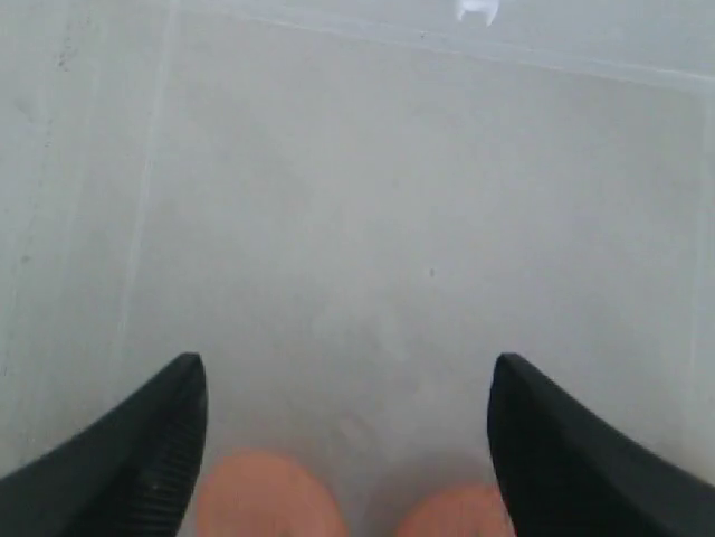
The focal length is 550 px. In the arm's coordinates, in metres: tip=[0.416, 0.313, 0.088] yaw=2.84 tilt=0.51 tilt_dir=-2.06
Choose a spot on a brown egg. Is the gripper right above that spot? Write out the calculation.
Brown egg: at (259, 495)
Spot straight below the gripper: (325, 362)
Offset right in the picture ≈ -0.021 m
Offset up in the picture ≈ -0.037 m
Picture right, in the arm's axes = (cos(yaw), sin(yaw)) = (cos(2.84), sin(2.84)) = (-0.955, 0.297)
Picture up, in the arm's axes = (-sin(yaw), cos(yaw)) = (-0.297, -0.955)
Move = offset right · picture right + offset up · picture up = -0.021 · (-0.955, 0.297) + (-0.037) · (-0.297, -0.955) = (0.031, 0.029) m
New position = tip + move = (0.416, 0.313) + (0.031, 0.029) = (0.447, 0.342) m
Distance to move = √(0.031² + 0.029²) = 0.042 m
Lined up (within 0.02 m)? 0.042 ≥ 0.02, so no
